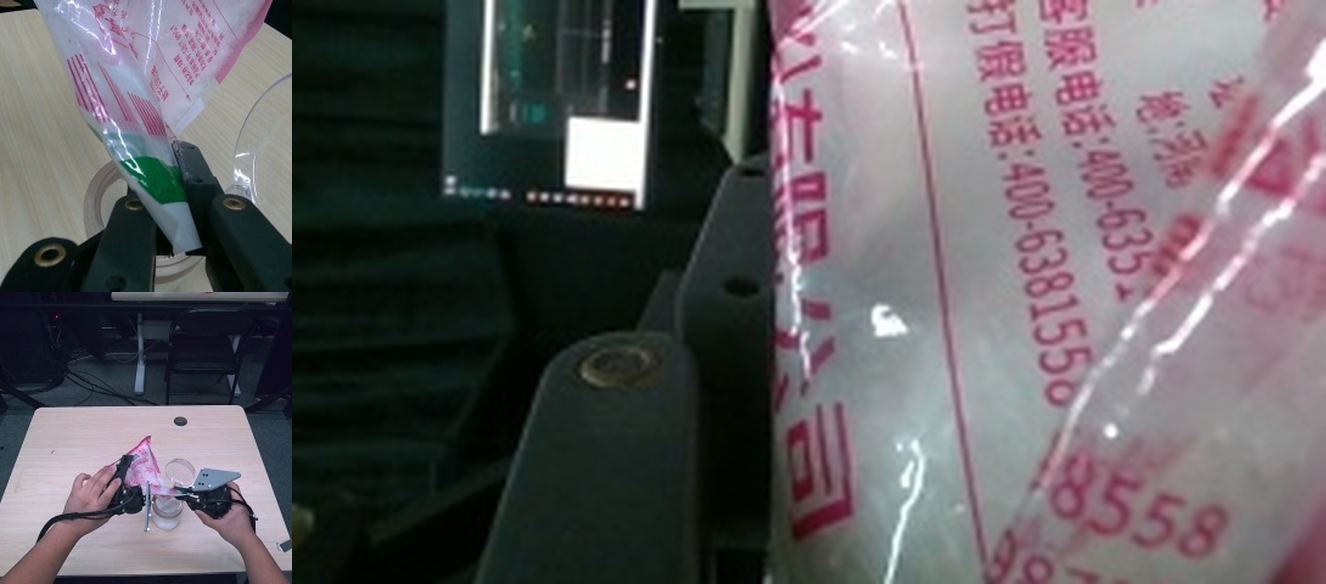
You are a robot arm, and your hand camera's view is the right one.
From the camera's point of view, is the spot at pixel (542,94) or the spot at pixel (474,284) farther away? The spot at pixel (474,284).
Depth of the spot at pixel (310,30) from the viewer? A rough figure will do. ~1.9 m.
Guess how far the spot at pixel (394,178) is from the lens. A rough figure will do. ~2.0 m.
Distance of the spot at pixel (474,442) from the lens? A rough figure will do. ~1.6 m.
